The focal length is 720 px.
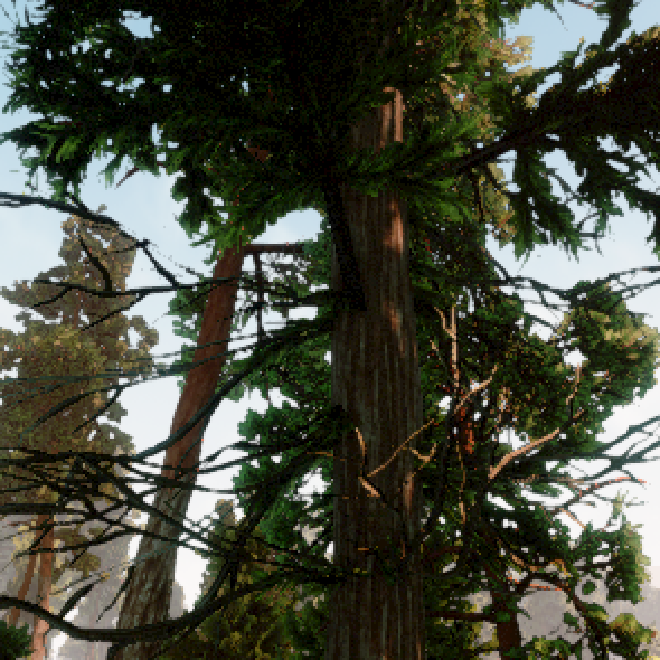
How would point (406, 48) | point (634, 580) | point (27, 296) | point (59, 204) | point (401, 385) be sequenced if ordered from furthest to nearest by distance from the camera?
point (27, 296) > point (634, 580) > point (401, 385) > point (406, 48) > point (59, 204)

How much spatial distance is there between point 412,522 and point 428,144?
5262mm

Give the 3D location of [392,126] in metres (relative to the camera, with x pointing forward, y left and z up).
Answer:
(13.39, -1.26, 3.78)

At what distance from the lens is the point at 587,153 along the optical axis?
13209 millimetres

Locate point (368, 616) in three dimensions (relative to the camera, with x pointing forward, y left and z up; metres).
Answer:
(9.13, -0.54, -3.70)

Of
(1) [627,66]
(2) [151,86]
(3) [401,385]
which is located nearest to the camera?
(3) [401,385]

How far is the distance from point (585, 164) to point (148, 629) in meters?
10.9

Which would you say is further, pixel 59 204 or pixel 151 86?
pixel 151 86

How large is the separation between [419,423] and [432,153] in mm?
4019

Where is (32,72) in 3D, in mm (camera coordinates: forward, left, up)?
(8867, 3389, 2986)

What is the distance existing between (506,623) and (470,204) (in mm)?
10902

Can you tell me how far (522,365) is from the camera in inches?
625

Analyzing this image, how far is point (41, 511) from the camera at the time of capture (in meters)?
7.19

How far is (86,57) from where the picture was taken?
17803 millimetres

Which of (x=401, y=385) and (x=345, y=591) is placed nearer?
(x=345, y=591)

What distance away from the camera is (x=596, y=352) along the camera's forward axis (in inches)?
595

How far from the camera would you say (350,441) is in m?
10.4

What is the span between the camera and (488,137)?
21.8 meters

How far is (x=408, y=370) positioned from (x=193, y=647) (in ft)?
76.3

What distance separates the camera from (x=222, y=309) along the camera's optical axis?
91.7 ft

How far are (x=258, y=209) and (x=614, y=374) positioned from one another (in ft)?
34.5

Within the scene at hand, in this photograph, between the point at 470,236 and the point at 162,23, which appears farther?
the point at 470,236

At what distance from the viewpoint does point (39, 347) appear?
53.6m
